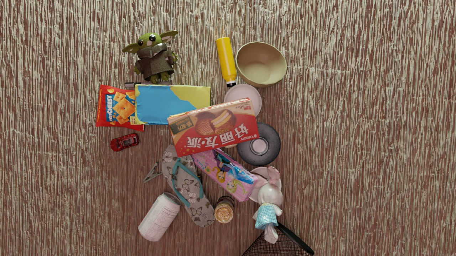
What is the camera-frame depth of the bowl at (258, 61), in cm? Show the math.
Edge pixels: (235, 64), (287, 64)
Actual size parallel to the image plane ~ 15.1 cm
Apparent size = 287 - 235 = 52 px
Focal length ~ 330 px
Depth = focal length * actual size / apparent size = 330 * 15.1 / 52 = 95.8 cm
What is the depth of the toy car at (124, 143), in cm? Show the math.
Edge pixels: (110, 146), (139, 137)
Actual size parallel to the image plane ~ 9.3 cm
Apparent size = sqrt((139 - 110)**2 + (146 - 137)**2) = 30 px
Depth = focal length * actual size / apparent size = 330 * 9.3 / 30 = 102.3 cm
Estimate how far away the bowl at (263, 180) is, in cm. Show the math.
Edge pixels: (257, 167), (257, 202)
Actual size parallel to the image plane ~ 10.7 cm
Apparent size = 202 - 167 = 35 px
Depth = focal length * actual size / apparent size = 330 * 10.7 / 35 = 100.9 cm
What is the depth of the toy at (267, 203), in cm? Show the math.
Edge pixels: (261, 167), (273, 243)
Actual size parallel to the image plane ~ 21.9 cm
Apparent size = sqrt((273 - 261)**2 + (243 - 167)**2) = 77 px
Depth = focal length * actual size / apparent size = 330 * 21.9 / 77 = 93.9 cm
